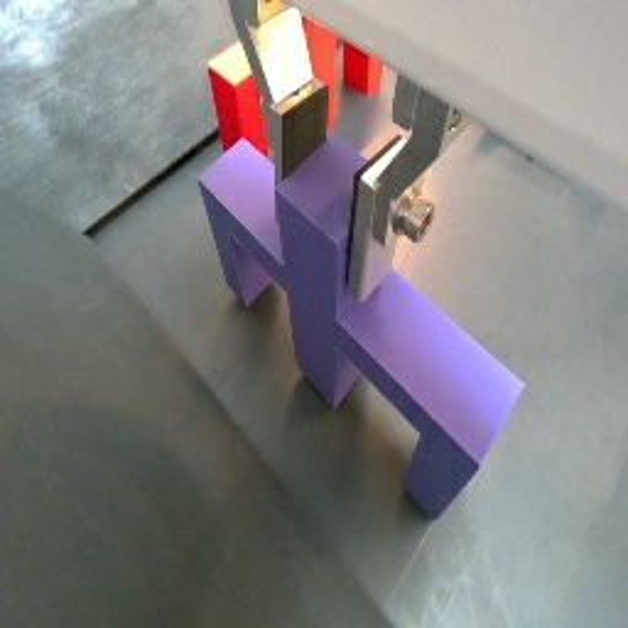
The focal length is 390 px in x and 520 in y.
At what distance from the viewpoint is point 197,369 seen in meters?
0.227

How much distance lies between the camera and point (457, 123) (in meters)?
0.100

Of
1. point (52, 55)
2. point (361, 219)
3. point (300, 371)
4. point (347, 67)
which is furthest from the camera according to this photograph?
point (347, 67)

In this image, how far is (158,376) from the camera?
193mm

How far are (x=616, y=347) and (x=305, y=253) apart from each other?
0.650ft

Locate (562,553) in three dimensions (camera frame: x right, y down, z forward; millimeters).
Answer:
(119, 82, 177)

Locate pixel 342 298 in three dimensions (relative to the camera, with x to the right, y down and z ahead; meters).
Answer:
(0.014, -0.006, 0.156)

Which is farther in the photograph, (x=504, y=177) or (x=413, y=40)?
(x=504, y=177)

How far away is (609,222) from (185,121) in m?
0.319

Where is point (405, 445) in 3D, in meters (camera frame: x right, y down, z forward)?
(0.052, 0.051, 0.202)

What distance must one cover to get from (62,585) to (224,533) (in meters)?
0.055

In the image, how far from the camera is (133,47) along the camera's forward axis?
0.286 metres

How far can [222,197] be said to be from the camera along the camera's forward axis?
0.648ft

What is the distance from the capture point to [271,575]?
5.59 inches

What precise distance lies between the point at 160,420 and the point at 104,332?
0.053m

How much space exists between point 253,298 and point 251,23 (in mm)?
137

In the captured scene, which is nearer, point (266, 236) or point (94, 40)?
point (266, 236)

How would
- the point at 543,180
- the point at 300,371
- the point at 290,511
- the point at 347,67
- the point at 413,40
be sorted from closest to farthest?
the point at 413,40, the point at 290,511, the point at 300,371, the point at 543,180, the point at 347,67

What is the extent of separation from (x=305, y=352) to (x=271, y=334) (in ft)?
0.110

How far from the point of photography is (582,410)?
0.207 metres

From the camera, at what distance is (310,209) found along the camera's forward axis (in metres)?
0.140

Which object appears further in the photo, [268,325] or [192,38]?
[192,38]

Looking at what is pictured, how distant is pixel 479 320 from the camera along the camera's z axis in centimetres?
23.5
